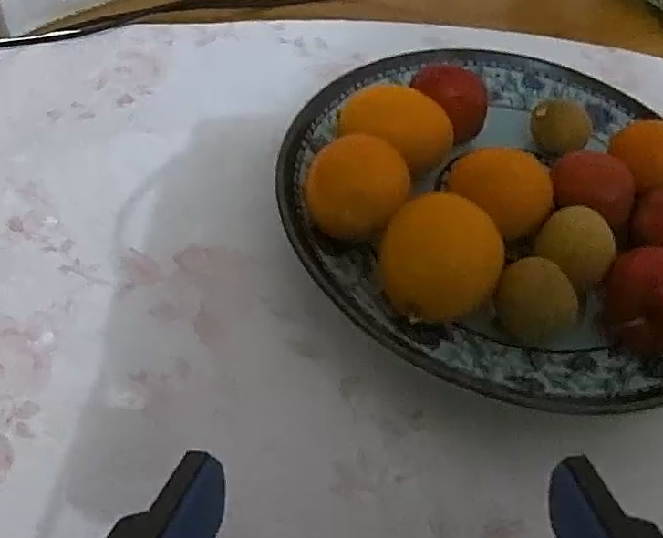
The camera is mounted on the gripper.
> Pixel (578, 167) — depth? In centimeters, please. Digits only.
17
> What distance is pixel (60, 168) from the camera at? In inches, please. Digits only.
8
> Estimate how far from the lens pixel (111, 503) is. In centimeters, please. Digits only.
13
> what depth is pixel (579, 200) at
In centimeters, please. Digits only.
16
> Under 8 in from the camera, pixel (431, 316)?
yes
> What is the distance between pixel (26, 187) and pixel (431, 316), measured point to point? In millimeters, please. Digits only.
172
